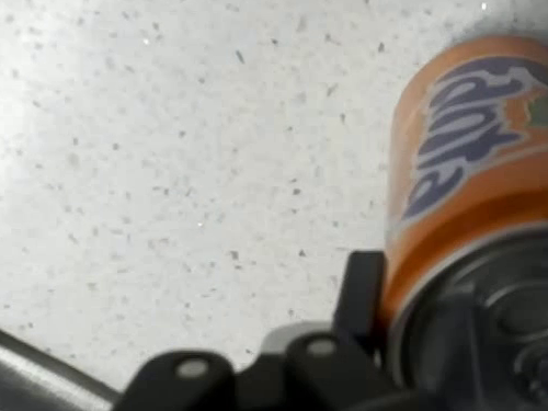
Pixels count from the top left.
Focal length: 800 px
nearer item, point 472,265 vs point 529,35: point 472,265
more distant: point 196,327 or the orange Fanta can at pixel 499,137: point 196,327
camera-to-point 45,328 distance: 28.3 cm
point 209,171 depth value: 24.3 cm
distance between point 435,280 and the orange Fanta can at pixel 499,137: 3.5 cm
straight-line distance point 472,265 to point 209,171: 12.6 cm
